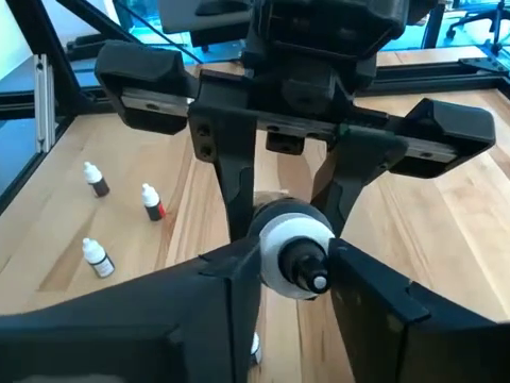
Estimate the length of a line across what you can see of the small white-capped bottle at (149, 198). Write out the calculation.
Physical span ≈ 4.6 cm
Opposite edges: (144, 184), (159, 220)
Span in pixels = √((159 − 144)² + (220 − 184)²) = 39 px
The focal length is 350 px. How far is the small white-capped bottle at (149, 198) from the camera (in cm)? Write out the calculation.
Distance from the camera = focal length × physical span ÷ span in pixels = 350 × 4.6 ÷ 39 = 41.3 cm
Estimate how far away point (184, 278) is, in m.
0.066
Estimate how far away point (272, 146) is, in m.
0.197
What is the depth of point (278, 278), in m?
0.106
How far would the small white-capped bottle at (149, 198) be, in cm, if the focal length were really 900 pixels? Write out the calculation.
Distance from the camera = focal length × physical span ÷ span in pixels = 900 × 4.6 ÷ 39 = 106.2 cm
